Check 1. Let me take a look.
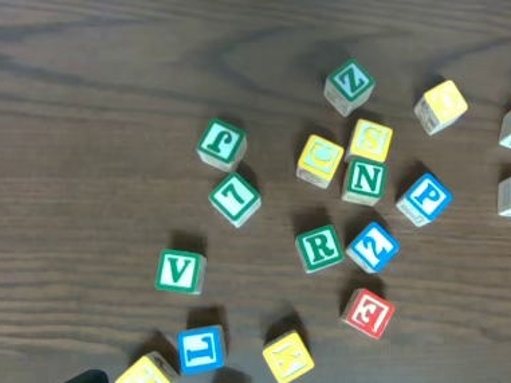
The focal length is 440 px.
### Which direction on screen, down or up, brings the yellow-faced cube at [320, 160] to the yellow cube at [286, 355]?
down

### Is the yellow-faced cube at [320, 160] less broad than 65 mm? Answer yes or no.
Yes

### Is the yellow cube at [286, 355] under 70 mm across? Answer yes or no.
Yes

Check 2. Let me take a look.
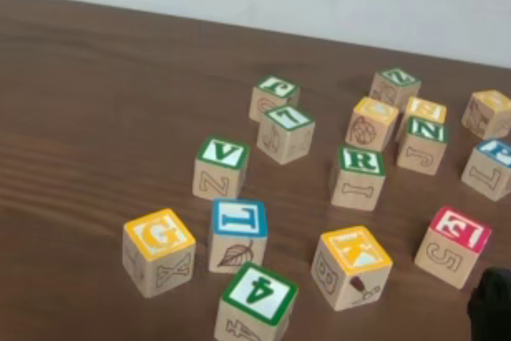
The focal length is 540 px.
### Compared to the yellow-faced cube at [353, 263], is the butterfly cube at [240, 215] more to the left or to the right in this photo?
left

